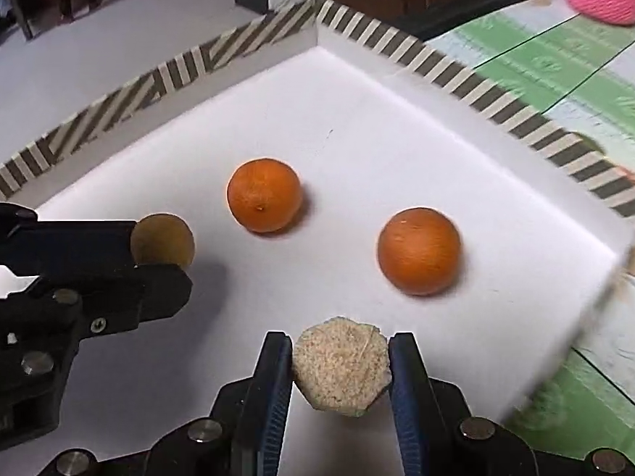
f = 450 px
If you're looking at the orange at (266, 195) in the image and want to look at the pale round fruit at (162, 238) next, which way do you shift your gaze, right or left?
left
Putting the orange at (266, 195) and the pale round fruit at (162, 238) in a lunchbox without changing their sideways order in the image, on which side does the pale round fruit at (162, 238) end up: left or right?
left
